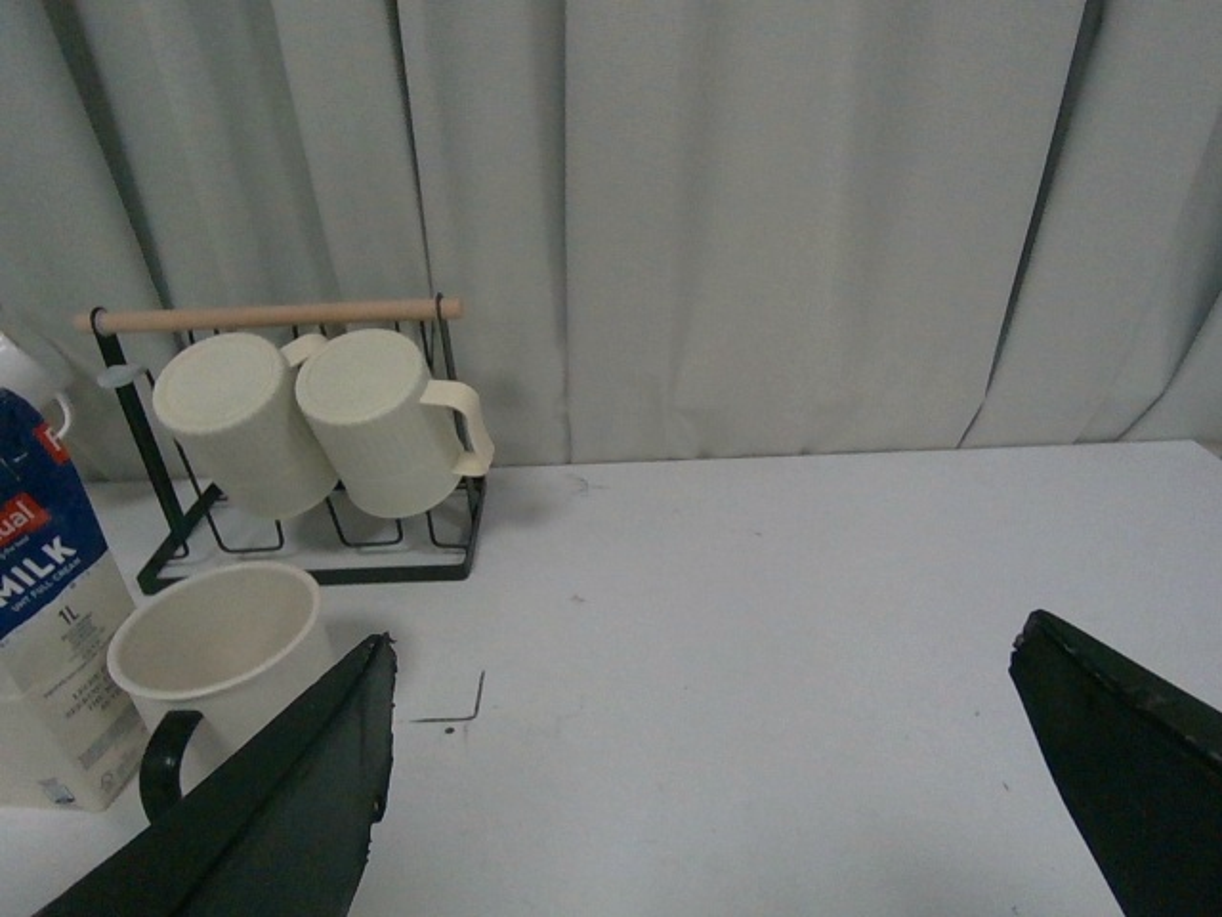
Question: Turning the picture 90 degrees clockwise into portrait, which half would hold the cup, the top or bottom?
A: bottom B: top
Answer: B

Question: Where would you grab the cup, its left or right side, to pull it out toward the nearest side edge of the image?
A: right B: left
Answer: B

